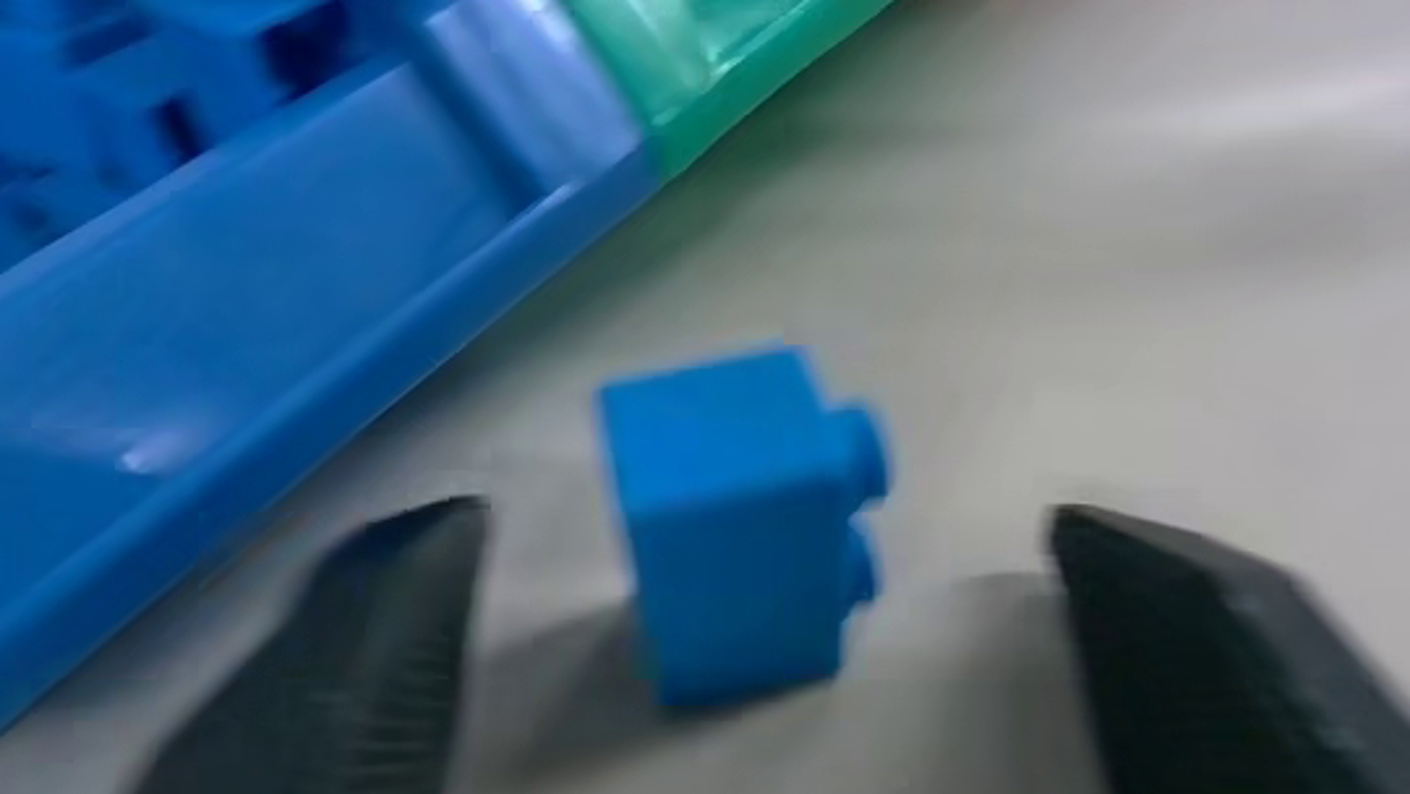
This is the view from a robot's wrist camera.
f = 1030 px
Query: What's the depth of the blue block @ (742, 476) in this frame? Use a full sentence.
Result: The blue block @ (742, 476) lies at roughly 0.088 m from the camera.
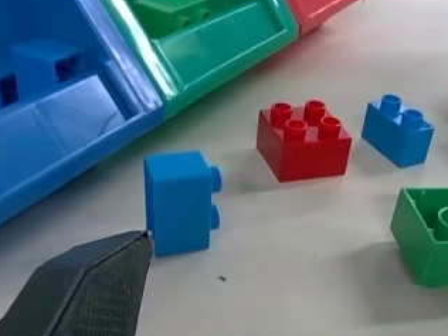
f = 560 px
Query: What's the depth of the red block @ (304, 142) in this frame? Use a full sentence.
Result: The red block @ (304, 142) lies at roughly 0.234 m from the camera.
